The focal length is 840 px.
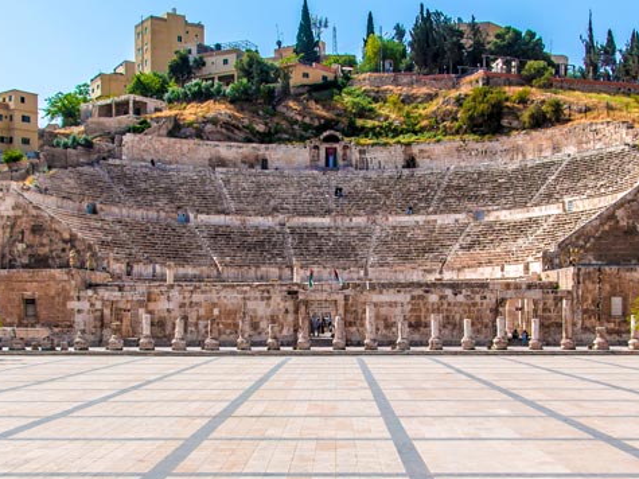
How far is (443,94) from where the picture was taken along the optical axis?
3111 inches

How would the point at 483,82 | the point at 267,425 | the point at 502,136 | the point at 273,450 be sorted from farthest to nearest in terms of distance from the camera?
the point at 483,82 → the point at 502,136 → the point at 267,425 → the point at 273,450

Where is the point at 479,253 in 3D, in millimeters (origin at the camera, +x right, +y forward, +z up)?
(9000, 47122, -794)

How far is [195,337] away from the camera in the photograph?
4002 centimetres

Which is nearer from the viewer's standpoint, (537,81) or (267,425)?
(267,425)

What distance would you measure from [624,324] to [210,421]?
27884 millimetres

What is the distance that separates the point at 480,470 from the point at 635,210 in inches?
1383

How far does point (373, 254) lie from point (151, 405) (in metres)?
32.5

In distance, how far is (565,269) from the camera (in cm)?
3927

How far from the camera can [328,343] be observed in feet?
129

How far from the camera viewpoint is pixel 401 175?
61.5m

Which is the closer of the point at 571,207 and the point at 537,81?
the point at 571,207

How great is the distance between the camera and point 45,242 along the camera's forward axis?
144 ft

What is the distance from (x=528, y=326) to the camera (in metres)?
39.4

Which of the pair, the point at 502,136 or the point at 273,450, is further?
the point at 502,136

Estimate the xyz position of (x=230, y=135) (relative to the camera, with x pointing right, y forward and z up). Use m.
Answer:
(-7.32, 70.01, 8.61)

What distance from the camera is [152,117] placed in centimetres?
7222

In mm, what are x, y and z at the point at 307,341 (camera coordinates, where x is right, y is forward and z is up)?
(-520, 36712, -4411)

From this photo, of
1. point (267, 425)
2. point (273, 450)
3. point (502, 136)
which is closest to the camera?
point (273, 450)

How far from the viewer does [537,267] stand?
138 ft

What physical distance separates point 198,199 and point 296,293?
18955 mm

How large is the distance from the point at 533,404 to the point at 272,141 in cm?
5506

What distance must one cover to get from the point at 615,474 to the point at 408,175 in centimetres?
5054
